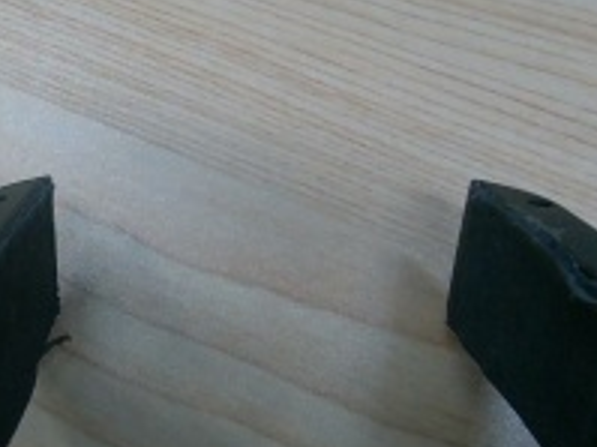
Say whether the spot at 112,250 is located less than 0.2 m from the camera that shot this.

Yes.

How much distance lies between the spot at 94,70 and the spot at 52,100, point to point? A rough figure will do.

Roughly 0.01 m.

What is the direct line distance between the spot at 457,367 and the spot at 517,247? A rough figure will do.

Roughly 0.03 m.

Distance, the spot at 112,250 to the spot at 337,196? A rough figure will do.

Roughly 0.04 m.

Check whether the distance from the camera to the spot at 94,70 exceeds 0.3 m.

No.

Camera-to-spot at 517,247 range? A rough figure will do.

Roughly 0.08 m.

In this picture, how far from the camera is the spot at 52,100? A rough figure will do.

Roughly 0.12 m.

